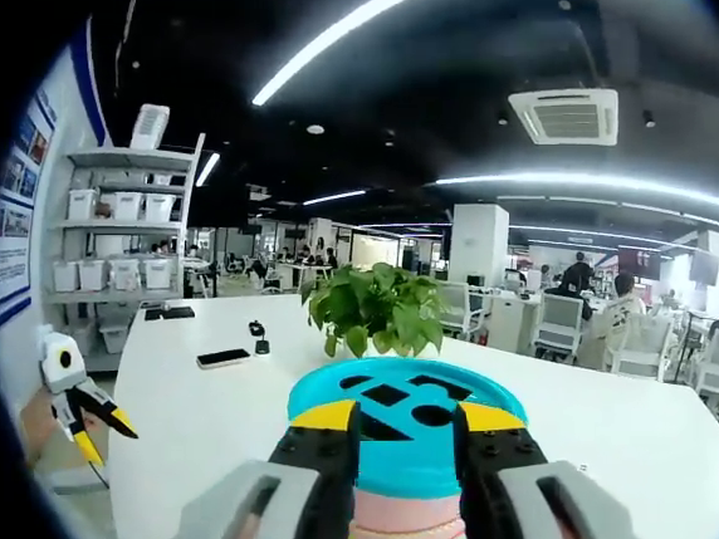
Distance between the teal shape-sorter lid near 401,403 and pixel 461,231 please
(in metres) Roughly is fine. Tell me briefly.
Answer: Just about 5.2 metres.
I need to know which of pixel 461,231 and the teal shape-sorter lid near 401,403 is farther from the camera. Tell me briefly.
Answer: Pixel 461,231 is the more distant one.
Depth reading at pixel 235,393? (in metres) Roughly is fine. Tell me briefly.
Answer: Roughly 0.5 metres.
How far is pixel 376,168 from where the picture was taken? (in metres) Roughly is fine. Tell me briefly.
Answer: About 4.1 metres.
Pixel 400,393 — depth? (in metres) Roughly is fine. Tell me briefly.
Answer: 0.2 metres, roughly.
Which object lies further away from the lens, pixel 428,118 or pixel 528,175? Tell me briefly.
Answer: Pixel 528,175 sits farther back.
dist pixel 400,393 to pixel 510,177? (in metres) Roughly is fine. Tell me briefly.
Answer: Straight line: 3.9 metres.
